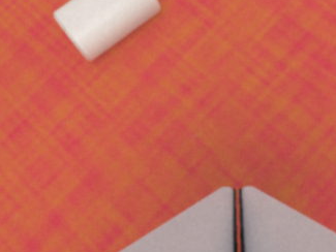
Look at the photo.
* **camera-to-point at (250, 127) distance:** 10.5in.
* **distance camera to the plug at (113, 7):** 10.9in.
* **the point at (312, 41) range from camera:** 10.8in.
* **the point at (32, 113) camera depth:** 11.5in.
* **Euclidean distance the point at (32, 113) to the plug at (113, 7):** 2.6in.
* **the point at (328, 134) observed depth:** 10.2in.
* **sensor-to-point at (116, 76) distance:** 11.4in.
